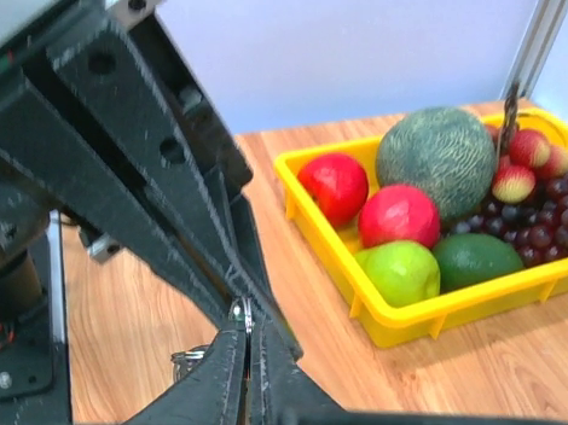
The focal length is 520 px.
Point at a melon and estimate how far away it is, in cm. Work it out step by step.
Position in the image: (436, 153)
Edges: (389, 130), (489, 186)
Span in pixels = √((489 - 389)² + (186 - 130)²) = 115 px
Real span ≈ 11.3 cm
Depth = focal length × real span / span in pixels = 520 × 11.3 / 115 = 51.1 cm
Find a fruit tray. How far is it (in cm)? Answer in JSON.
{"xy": [394, 324], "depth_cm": 40.7}
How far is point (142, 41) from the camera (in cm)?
17.9
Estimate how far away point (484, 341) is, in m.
0.468
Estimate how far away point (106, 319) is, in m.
0.476
